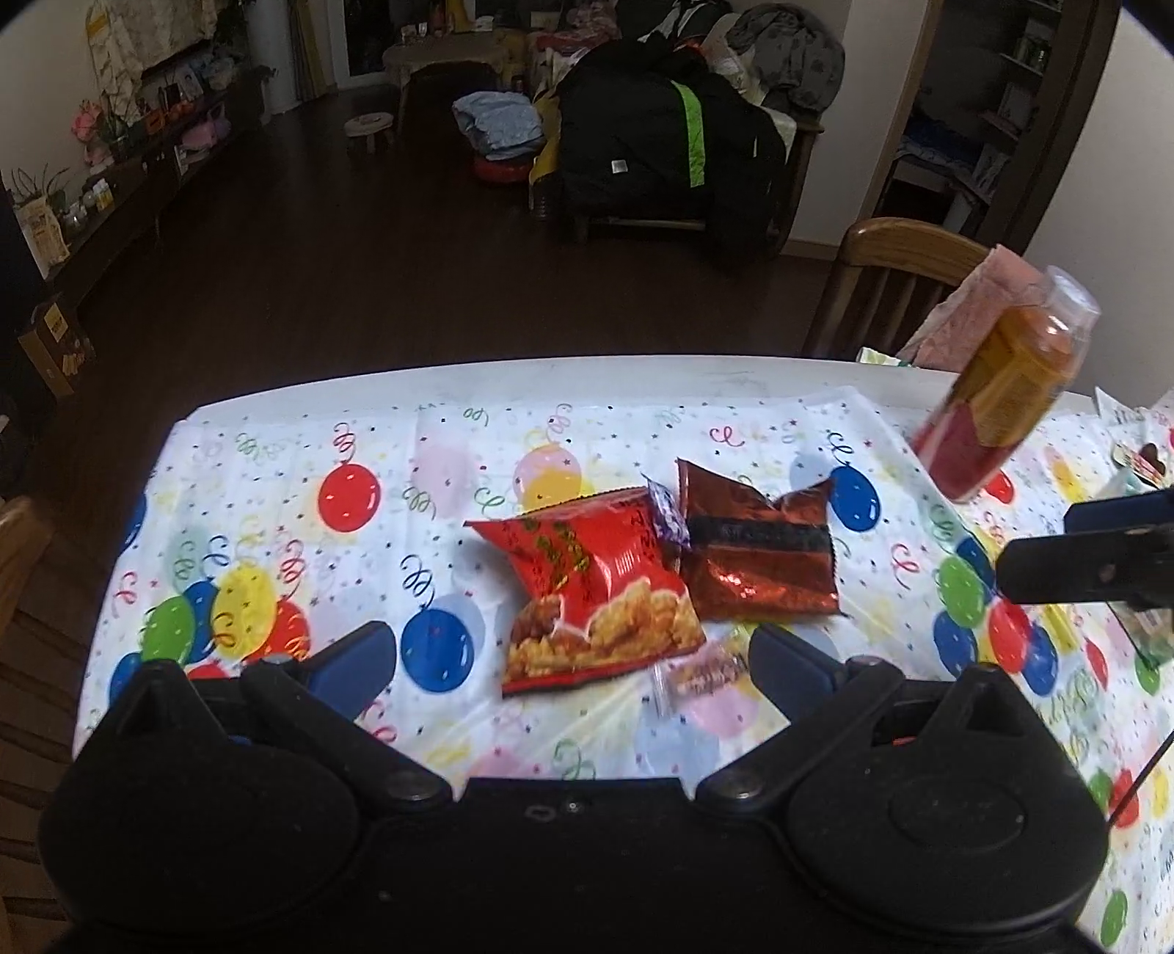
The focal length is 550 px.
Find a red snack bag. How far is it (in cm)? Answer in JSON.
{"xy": [605, 610], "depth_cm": 23.2}
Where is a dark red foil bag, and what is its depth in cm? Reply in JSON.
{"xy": [756, 561], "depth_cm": 27.1}
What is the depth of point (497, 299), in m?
1.556
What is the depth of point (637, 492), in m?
0.291
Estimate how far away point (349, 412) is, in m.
0.349
